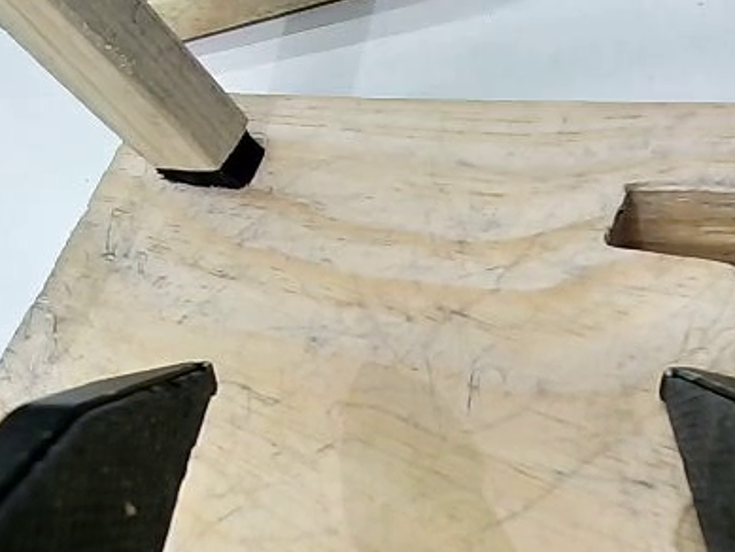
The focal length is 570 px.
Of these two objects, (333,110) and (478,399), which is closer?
(478,399)

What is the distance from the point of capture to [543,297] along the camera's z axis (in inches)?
4.47

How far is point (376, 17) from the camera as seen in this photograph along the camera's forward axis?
22.0cm

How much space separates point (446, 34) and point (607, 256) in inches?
4.54

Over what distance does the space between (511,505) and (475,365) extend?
0.095 feet

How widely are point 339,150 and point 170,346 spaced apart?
0.069m

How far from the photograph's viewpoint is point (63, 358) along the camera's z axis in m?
0.178

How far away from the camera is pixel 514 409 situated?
0.105m

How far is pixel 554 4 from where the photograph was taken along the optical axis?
17.9 centimetres

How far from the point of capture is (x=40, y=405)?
0.073 metres

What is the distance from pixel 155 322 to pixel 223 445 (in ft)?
0.157

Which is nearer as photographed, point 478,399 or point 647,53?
point 478,399

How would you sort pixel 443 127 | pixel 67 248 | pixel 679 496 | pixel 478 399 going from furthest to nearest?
pixel 67 248 → pixel 443 127 → pixel 478 399 → pixel 679 496

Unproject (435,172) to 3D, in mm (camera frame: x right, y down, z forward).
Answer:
(17, -25, 142)

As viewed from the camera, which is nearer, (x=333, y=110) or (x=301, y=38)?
(x=333, y=110)

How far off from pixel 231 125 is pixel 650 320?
4.86 inches

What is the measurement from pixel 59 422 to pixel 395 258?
82 mm

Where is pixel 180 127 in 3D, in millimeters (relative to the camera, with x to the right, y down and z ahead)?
(-47, -37, 163)

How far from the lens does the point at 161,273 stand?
17.5cm

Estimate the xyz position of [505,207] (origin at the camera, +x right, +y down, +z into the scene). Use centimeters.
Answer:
(3.1, -1.5, 12.8)

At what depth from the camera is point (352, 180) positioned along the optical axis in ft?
0.509

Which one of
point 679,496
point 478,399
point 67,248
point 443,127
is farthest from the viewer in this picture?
point 67,248

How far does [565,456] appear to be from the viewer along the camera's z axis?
97 millimetres
